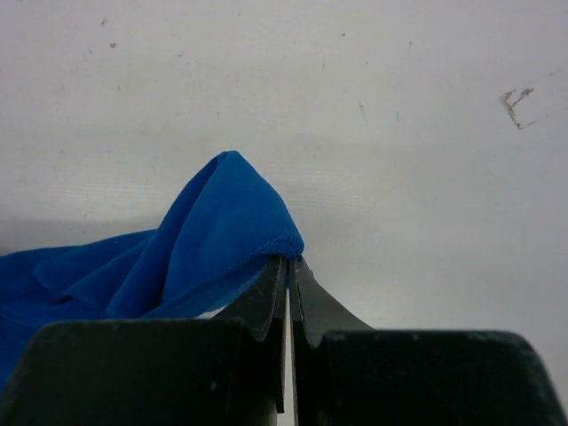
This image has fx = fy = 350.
Prompt: Which is closer: the point at 422,255, the point at 295,252?
Response: The point at 295,252, by the look of it.

Prompt: So how far away from us is the point at 21,145 in this picture? (Unit: inches)
Response: Roughly 14.1 in.

Prompt: Depth of the point at 152,213 from the viewer? (Unit: inches)
Response: Somewhere near 14.3 in.

Prompt: What's the z-distance of the point at 94,78 from the camera? (Unit: inches)
Response: It's 14.4 in away.

Prompt: Distance of the point at 406,285 from the lens? (Unit: inches)
Response: Maybe 14.8 in.

Prompt: Camera distance of the point at 223,52? (Unit: inches)
Response: 14.7 in.

Prompt: Say how far the point at 21,145 is from the point at 422,255. (Unit: inches)
Response: About 17.3 in, straight-line.

